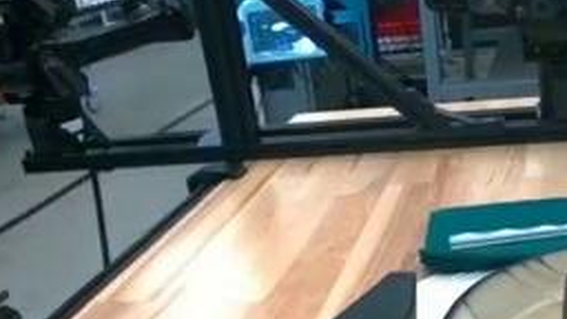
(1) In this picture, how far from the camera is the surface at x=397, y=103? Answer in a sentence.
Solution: The distance between the camera and the surface at x=397, y=103 comes out to 75.7 cm.
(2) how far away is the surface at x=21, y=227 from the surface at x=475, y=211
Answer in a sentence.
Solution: As the crow flies, the surface at x=475, y=211 to the surface at x=21, y=227 is 291.0 cm.
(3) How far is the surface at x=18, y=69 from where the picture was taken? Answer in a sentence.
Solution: The estimated depth of the surface at x=18, y=69 from the camera is 87.0 cm.
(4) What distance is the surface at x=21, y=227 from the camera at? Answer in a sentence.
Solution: Measured from the camera, the surface at x=21, y=227 is 319.7 cm away.
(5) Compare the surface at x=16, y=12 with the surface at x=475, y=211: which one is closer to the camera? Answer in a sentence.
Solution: For the surface at x=16, y=12 versus the surface at x=475, y=211, closer to the camera is the surface at x=475, y=211.
